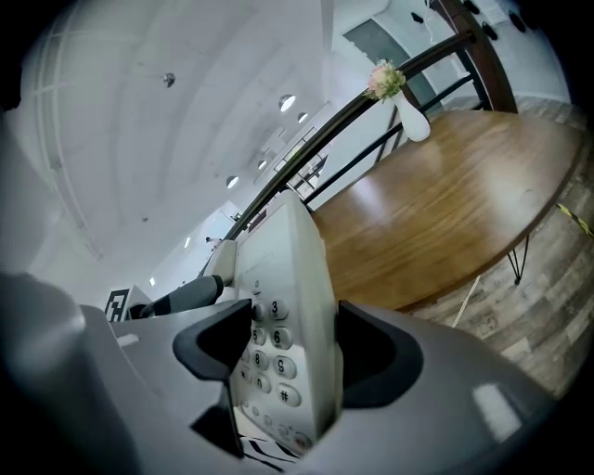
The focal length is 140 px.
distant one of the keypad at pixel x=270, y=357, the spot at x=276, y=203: spot at x=276, y=203
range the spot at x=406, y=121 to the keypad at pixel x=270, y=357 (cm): 98.8
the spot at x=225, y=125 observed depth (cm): 354.8
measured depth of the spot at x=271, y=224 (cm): 11.1
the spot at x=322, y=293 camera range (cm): 8.2
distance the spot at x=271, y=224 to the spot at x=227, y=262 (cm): 6.3
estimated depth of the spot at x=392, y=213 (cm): 42.0
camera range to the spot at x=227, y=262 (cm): 13.2
